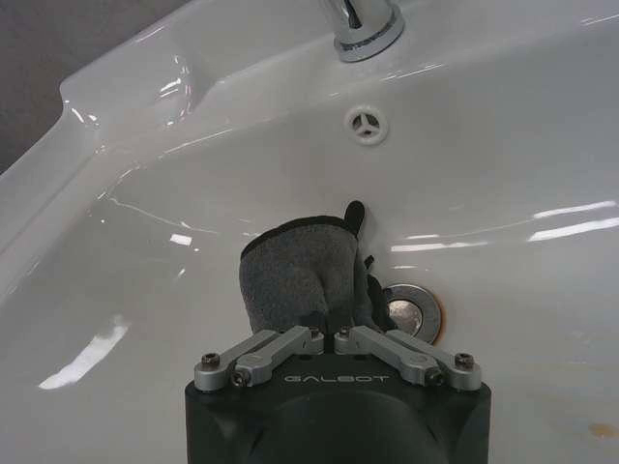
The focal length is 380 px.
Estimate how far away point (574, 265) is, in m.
0.21
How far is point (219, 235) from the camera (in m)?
0.35
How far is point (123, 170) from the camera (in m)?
0.37
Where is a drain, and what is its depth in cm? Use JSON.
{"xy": [366, 126], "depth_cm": 25.3}
